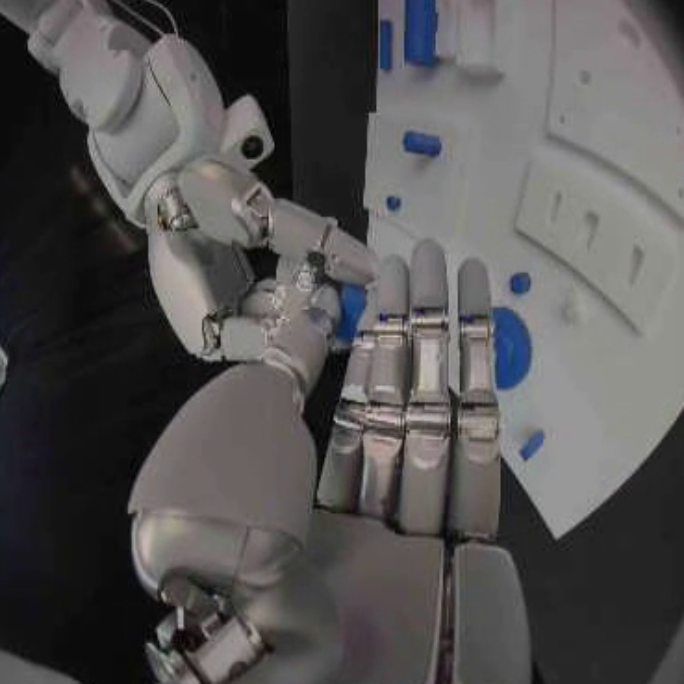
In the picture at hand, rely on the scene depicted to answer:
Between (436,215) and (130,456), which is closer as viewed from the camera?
(436,215)

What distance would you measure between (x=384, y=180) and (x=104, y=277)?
1.535 meters

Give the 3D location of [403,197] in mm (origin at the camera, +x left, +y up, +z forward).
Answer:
(-73, 134, 272)

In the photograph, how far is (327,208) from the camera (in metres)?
0.490

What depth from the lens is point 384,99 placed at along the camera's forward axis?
0.261 meters

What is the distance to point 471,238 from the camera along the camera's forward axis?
0.218 metres

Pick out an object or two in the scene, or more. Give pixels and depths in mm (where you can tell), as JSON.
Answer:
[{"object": "board", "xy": [603, 164]}, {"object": "blue gear", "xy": [508, 347], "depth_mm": 188}]

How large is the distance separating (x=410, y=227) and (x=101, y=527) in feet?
3.000

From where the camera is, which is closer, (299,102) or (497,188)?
(497,188)

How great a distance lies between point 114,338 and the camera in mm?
877

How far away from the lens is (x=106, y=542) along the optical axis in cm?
38.7

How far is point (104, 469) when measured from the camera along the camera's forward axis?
1.678 feet

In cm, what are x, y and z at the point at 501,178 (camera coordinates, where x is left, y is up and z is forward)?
(-13.6, 11.0, 17.4)

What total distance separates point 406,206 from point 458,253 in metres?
0.075

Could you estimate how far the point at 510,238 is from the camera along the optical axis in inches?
7.17

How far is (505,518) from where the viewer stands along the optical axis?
231 mm

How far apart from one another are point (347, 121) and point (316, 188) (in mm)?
178

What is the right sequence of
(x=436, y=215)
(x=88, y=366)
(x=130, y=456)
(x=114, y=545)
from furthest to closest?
(x=88, y=366), (x=130, y=456), (x=114, y=545), (x=436, y=215)
